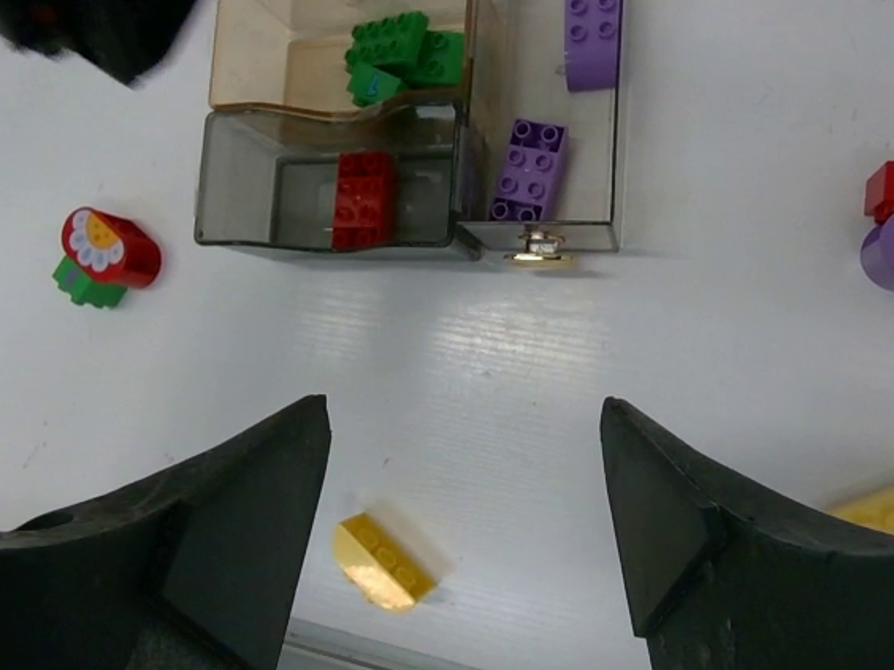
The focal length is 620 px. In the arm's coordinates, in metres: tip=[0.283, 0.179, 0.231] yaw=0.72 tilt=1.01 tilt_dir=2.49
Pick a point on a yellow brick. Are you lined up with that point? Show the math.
Yellow brick: at (385, 559)
Where the gripper would land if lowered straight down: (593, 407)
Gap right in the image ≈ -0.117 m
Gap up in the image ≈ -0.088 m
Image right, in the arm's axes = (cos(yaw), sin(yaw)) = (cos(0.72), sin(0.72)) = (0.752, 0.659)
Image up, in the arm's axes = (-sin(yaw), cos(yaw)) = (-0.659, 0.752)
Move = gap right × image right + gap up × image up = -0.117 × (0.752, 0.659) + (-0.088) × (-0.659, 0.752) = (-0.030, -0.143) m
Goal = tip + move = (0.283, 0.179) + (-0.030, -0.143) = (0.253, 0.036) m
Length of the move = √((-0.030)² + (-0.143)²) = 0.146 m
Lined up (within 0.02 m)? 0.146 ≥ 0.02, so no
